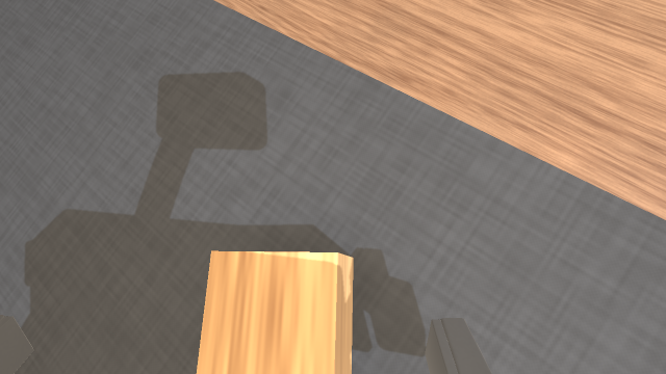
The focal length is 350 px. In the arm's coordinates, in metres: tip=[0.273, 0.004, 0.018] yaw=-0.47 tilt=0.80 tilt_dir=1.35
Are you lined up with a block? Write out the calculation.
Block: pixel (277, 314)
Where the gripper would land, going straight down: (265, 324)
Offset right in the picture ≈ 0.003 m
Offset up in the picture ≈ 0.003 m
Picture right, in the arm's axes = (cos(yaw), sin(yaw)) = (cos(-0.47), sin(-0.47)) = (0.892, -0.453)
Picture up, in the arm's axes = (-sin(yaw), cos(yaw)) = (0.453, 0.892)
Move = offset right * picture right + offset up * picture up = 0.003 * (0.892, -0.453) + 0.003 * (0.453, 0.892) = (0.004, 0.001) m
Target = tip + move = (0.273, 0.004) + (0.004, 0.001) = (0.277, 0.005) m
Length of the move = sqrt(0.004^2 + 0.001^2) = 0.004 m
Lined up (within 0.02 m)? 0.004 < 0.02, so yes
